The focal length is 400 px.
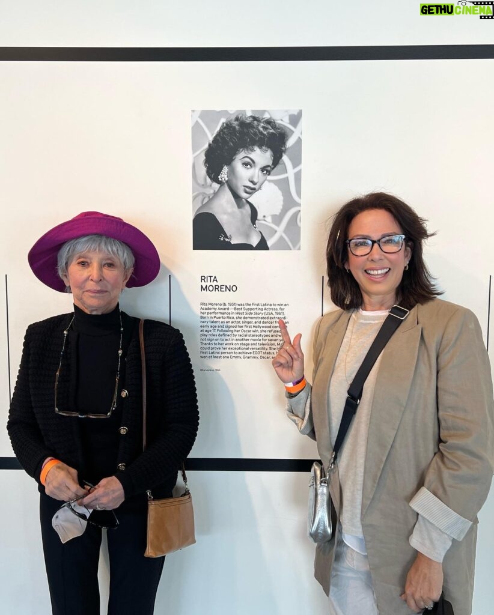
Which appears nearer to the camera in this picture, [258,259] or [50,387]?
[50,387]

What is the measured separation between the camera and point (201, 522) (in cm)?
168

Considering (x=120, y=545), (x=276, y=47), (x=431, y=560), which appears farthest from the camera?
(x=276, y=47)

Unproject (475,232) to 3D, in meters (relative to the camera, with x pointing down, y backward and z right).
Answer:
(-0.30, -1.58, 0.90)

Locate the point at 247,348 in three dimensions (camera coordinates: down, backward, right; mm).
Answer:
(170, -1650, 1)

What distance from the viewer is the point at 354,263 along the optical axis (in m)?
1.28

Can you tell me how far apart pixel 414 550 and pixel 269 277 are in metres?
1.02

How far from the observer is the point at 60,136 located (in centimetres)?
160

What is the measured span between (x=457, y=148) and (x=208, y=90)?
3.26ft

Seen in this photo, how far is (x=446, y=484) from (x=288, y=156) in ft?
4.07

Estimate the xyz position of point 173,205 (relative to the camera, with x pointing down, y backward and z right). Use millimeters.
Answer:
(-410, -1611, -294)

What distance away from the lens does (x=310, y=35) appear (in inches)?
60.1

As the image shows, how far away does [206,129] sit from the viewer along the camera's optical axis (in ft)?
5.16

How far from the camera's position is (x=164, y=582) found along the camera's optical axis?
5.54ft

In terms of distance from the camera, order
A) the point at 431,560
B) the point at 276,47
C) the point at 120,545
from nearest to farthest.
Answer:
the point at 431,560 < the point at 120,545 < the point at 276,47

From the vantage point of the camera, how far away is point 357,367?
1.22 metres

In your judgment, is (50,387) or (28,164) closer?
(50,387)

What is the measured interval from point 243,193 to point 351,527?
1.23m

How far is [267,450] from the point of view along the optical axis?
167 centimetres

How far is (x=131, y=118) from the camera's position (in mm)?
1584

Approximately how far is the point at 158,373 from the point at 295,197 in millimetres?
859

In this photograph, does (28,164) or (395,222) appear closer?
(395,222)

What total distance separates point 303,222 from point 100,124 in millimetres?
895
